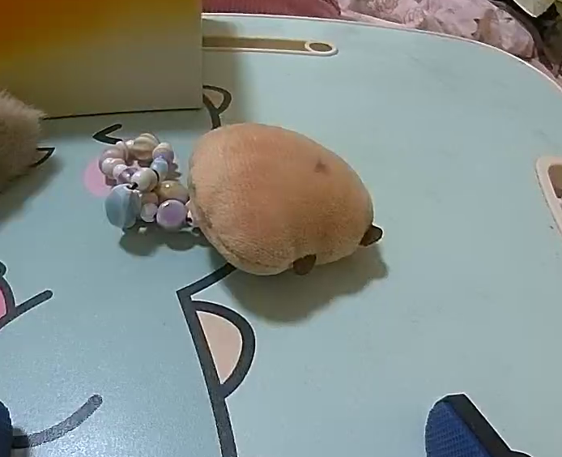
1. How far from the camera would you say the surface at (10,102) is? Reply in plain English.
Close to 15.7 centimetres.
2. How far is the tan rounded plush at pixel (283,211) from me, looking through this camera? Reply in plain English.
Close to 12.7 centimetres.
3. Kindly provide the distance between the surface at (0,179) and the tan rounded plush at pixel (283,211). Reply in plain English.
I'd say 10.7 centimetres.
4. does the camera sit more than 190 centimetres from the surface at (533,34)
No.
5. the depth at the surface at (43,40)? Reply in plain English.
The surface at (43,40) sits about 17.3 centimetres away.
